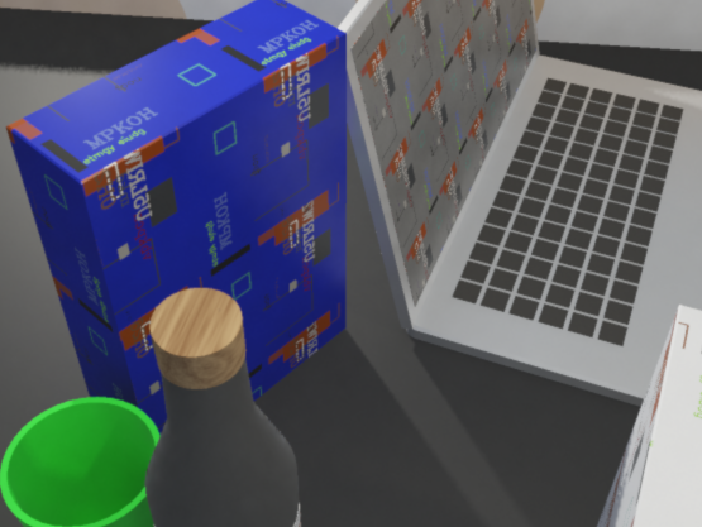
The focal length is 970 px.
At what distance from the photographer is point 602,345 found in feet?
1.956

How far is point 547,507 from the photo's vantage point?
0.531 m

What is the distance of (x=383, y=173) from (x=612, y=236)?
205 mm

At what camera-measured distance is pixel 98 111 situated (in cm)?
41.8

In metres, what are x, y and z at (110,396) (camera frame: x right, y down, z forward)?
(-0.128, 0.071, 0.517)

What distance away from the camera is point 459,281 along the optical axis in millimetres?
633

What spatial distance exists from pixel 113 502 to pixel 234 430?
197 mm

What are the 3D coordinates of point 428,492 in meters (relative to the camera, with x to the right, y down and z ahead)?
(0.043, 0.127, 0.538)

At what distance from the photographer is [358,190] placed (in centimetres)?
71.4

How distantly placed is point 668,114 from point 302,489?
43.2cm

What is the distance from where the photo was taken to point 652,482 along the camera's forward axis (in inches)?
11.82

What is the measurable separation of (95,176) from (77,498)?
0.628ft

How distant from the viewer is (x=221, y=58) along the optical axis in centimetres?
44.7

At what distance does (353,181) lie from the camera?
0.721m

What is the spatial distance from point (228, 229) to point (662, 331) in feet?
0.961

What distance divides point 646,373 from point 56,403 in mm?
354

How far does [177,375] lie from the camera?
31.8 centimetres

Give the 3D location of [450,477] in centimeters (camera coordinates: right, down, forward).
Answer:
(5.6, 12.0, 54.4)
